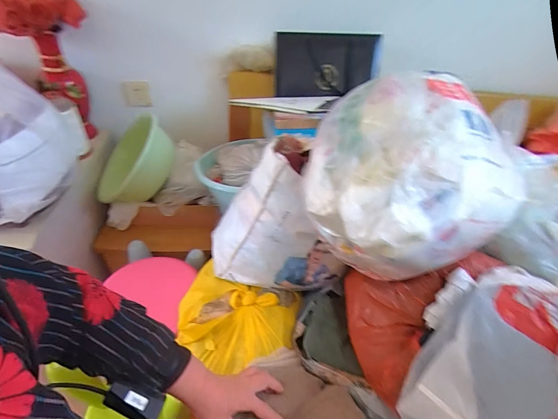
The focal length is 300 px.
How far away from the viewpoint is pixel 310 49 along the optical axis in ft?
3.39

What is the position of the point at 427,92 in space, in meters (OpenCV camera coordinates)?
(0.205, -0.161, 0.417)

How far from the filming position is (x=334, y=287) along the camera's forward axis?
70.7 cm

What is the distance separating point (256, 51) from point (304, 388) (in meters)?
0.90

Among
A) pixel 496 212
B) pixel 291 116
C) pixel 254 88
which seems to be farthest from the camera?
pixel 254 88

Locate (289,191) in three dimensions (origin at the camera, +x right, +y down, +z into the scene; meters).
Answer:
(0.020, -0.033, 0.571)

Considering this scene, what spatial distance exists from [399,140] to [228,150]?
2.211 ft

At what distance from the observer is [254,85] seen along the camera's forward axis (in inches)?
41.95

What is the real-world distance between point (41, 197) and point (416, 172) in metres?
0.85

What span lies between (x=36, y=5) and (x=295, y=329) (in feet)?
3.91

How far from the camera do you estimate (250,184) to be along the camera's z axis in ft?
2.26

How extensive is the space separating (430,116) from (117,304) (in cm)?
47.6

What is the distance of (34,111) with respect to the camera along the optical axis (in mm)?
746

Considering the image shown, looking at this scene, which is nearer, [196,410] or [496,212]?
[196,410]

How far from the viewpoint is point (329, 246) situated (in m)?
0.50

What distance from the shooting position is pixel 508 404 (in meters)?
0.38

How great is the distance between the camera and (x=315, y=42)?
0.94 m

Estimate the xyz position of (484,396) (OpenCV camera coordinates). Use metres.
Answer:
(0.267, 0.243, 0.392)

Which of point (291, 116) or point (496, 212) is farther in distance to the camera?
point (291, 116)

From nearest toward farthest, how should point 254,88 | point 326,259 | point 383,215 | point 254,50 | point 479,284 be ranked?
point 383,215 → point 479,284 → point 326,259 → point 254,50 → point 254,88

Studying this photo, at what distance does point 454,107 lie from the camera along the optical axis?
0.42m

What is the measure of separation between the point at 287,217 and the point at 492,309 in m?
0.35

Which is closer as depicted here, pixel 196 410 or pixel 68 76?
pixel 196 410
